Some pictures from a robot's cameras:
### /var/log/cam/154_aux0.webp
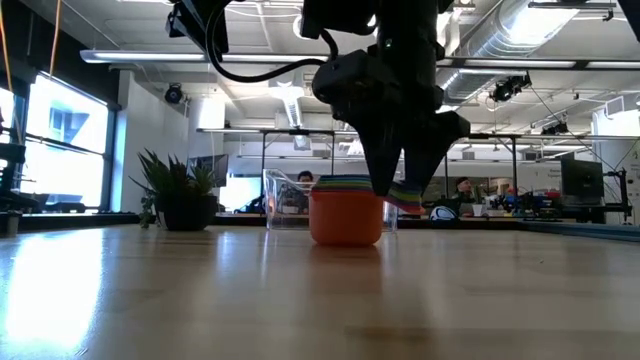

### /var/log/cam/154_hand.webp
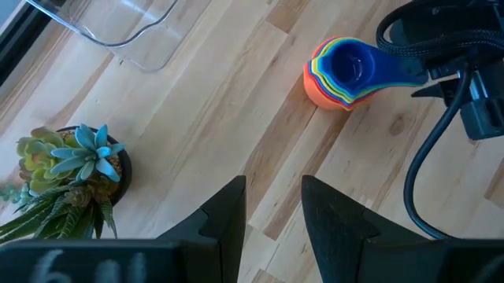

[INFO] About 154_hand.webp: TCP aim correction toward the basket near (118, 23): Left: 0.194 m, up: 0.093 m.
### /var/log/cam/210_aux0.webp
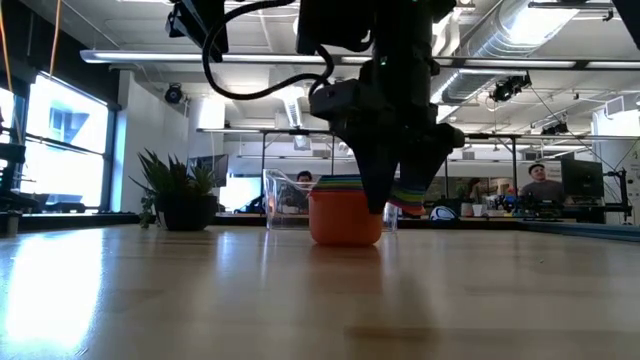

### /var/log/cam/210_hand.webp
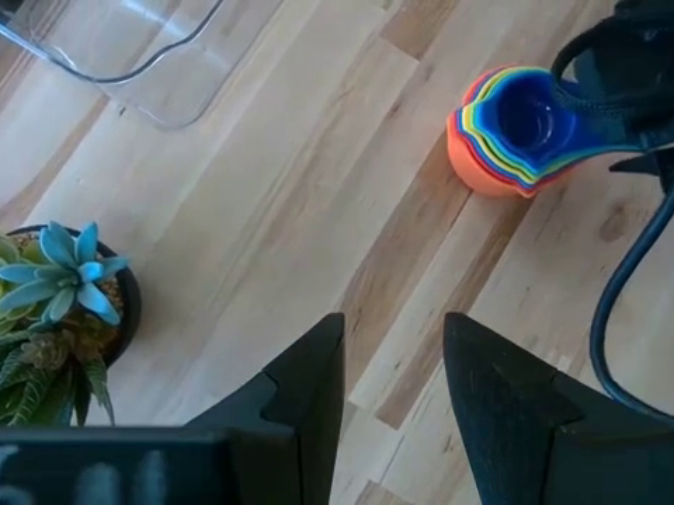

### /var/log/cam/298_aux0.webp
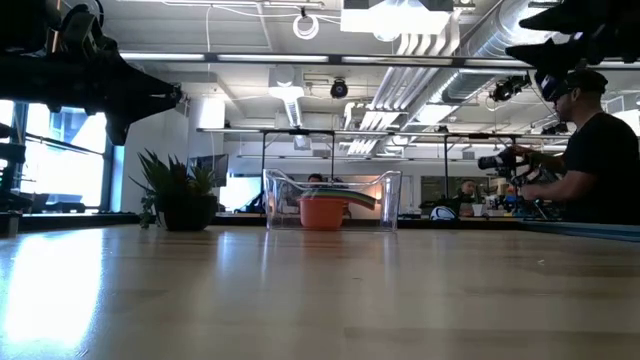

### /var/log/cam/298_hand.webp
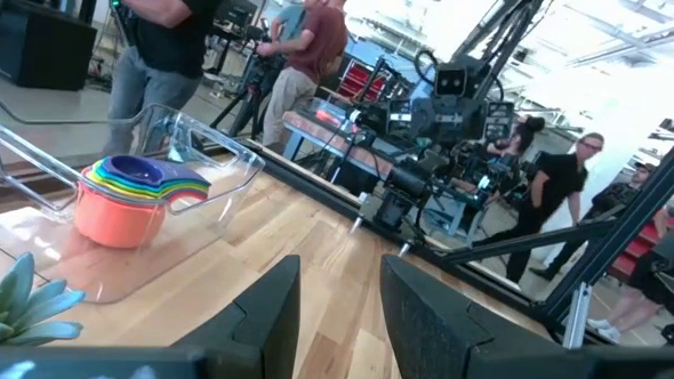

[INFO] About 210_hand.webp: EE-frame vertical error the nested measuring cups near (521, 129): Up: 0.032 m.
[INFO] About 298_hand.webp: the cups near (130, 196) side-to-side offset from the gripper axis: Left: 0.175 m.
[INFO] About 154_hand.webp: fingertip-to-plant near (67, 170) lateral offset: Left: 0.191 m.
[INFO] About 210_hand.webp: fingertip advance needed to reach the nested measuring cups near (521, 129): 0.211 m.
